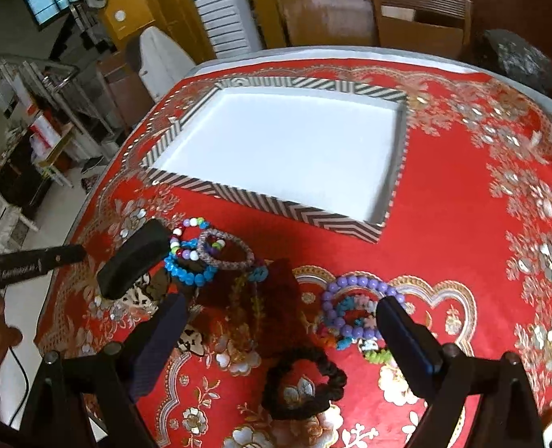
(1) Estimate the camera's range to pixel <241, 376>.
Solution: About 18.4 centimetres from the camera.
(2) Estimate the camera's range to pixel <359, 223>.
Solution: About 19.9 centimetres from the camera.
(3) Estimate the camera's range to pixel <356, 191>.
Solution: About 24.9 centimetres from the camera.
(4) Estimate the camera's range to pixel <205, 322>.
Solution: About 21.6 centimetres from the camera.
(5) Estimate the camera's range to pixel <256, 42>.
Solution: About 99.5 centimetres from the camera.
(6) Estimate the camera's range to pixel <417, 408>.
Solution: About 13.4 centimetres from the camera.
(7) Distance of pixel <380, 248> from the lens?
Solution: Pixel <380, 248> sits about 21.6 centimetres away.
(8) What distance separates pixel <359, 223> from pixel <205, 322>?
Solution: That's roughly 16.8 centimetres.
